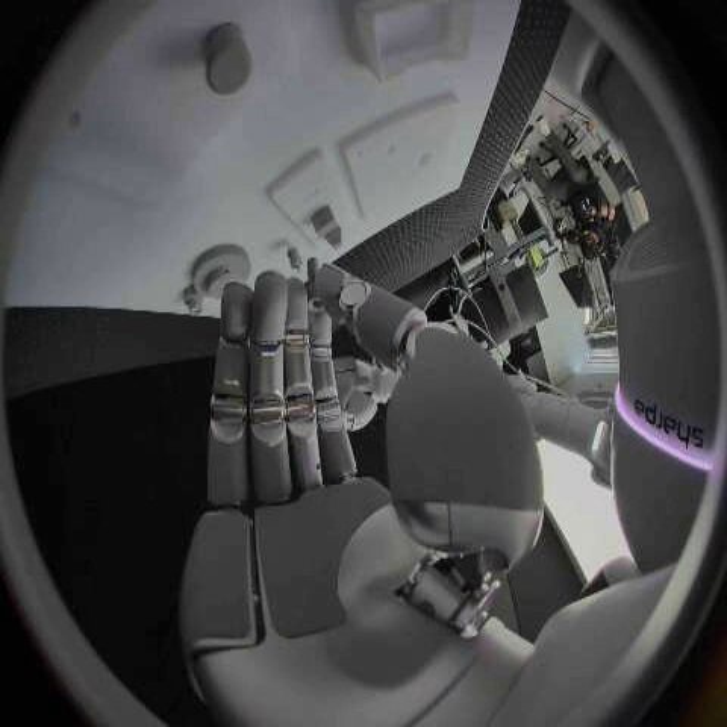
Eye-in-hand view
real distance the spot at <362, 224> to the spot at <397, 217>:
6cm.
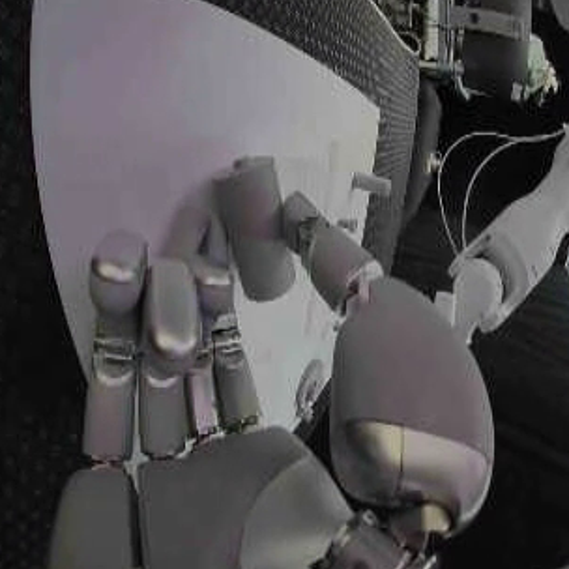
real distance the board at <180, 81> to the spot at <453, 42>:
142cm.
